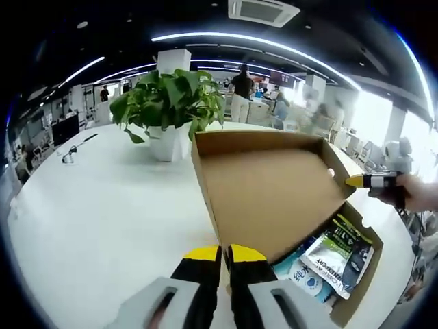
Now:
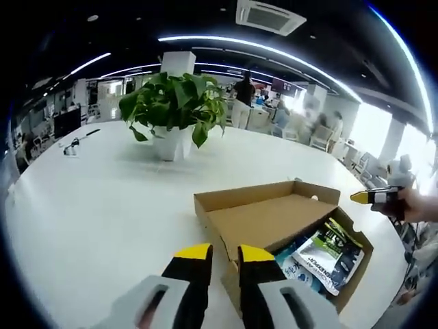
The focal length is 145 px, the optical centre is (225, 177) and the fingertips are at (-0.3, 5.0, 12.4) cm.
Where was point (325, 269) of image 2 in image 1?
[335, 272]
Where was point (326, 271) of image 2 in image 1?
[337, 273]
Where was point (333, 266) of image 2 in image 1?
[343, 267]
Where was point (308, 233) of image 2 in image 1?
[317, 232]
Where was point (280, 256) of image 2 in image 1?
[288, 259]
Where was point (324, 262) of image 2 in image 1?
[334, 263]
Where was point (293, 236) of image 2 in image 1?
[301, 237]
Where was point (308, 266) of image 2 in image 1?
[318, 269]
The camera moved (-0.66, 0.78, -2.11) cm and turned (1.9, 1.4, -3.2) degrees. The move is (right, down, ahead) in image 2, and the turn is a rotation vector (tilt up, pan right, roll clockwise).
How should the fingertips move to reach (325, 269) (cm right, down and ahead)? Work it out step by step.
Same point in image 1: (335, 272)
Lens distortion: too large to triangulate
Depth ≈ 15.8 cm
Right of the camera ≈ 16.5 cm
Down from the camera ≈ 15.1 cm
Offset = (right, down, depth) - fingertips = (16.5, 15.1, 15.8) - (-0.3, 5.0, 12.4) = (16.8, 10.1, 3.4) cm
If I closed now, would that point be between the fingertips? no
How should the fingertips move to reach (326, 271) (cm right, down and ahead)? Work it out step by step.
Same point in image 1: (337, 273)
Lens distortion: too large to triangulate
Depth ≈ 15.5 cm
Right of the camera ≈ 16.7 cm
Down from the camera ≈ 15.4 cm
Offset = (right, down, depth) - fingertips = (16.7, 15.4, 15.5) - (-0.3, 5.0, 12.4) = (17.0, 10.4, 3.1) cm
If I closed now, would that point be between the fingertips? no
